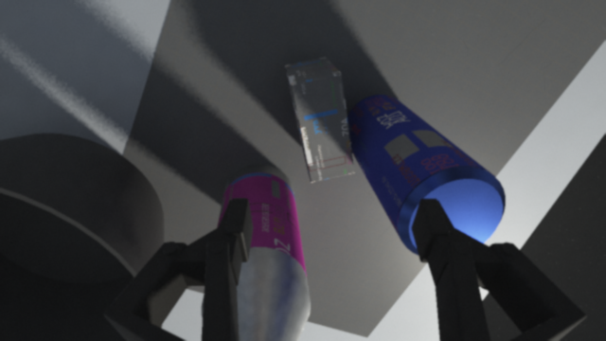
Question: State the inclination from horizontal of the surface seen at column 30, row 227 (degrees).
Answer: 0 deg.

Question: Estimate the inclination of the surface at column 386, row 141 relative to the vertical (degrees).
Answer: 0 deg.

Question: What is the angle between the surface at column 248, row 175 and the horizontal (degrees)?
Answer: 90 deg.

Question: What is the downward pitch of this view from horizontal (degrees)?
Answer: 63 deg.

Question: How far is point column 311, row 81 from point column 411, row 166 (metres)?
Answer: 0.08 m.

